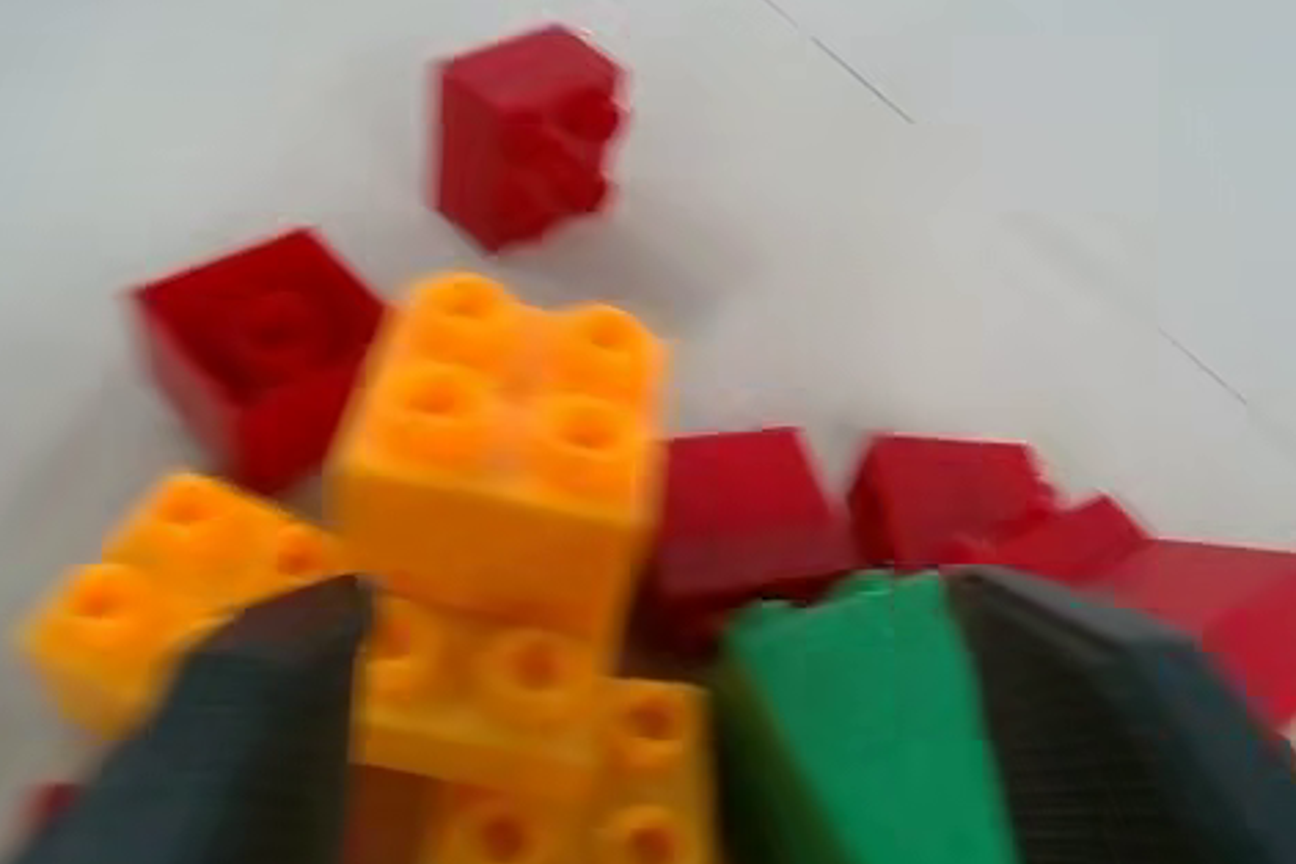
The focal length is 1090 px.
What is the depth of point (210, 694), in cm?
7.1
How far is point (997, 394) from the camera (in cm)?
20.4
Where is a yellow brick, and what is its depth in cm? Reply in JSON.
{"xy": [493, 471], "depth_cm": 11.1}
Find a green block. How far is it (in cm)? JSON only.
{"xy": [865, 821], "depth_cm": 11.9}
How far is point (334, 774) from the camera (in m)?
0.083
